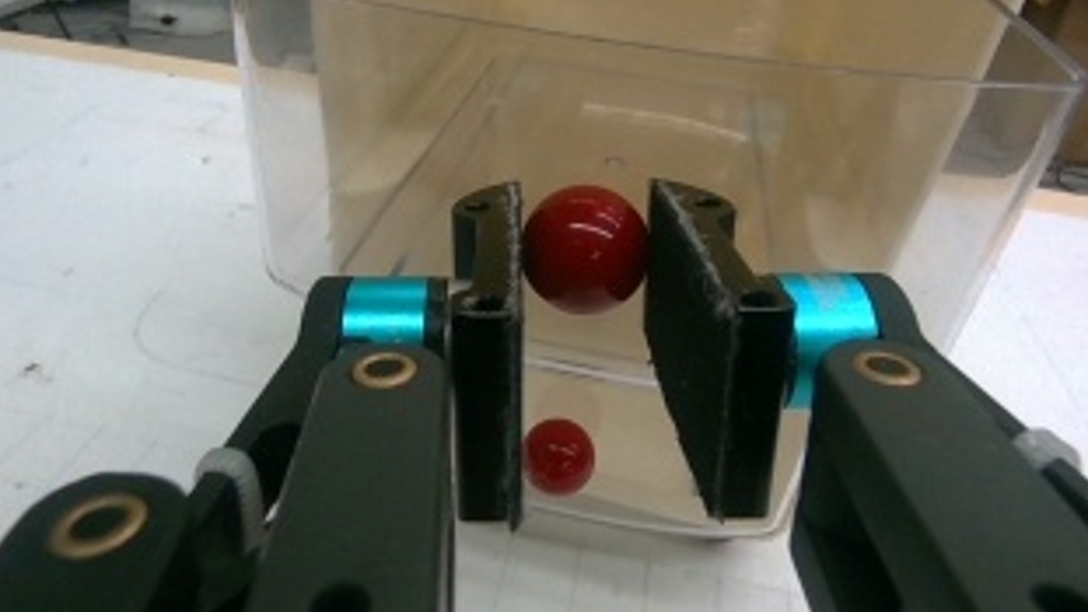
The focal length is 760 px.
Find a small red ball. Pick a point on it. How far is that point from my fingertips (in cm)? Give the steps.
Where the fingertips would meet: at (565, 278), depth ≈ 11.2 cm
Small red ball: at (561, 456), depth ≈ 17.0 cm
Ahead = object depth − fingertip depth = 17.0 − 11.2 = 5.8 cm
Right of the fingertips ≈ 0.4 cm
Down from the fingertips ≈ 4.4 cm
Straight-line distance = √(ahead² + right² + down²) = √(5.8² + 0.4² + 4.4²) = 7.3 cm
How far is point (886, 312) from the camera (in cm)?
8.2
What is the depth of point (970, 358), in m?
0.30
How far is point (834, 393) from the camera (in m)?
0.07
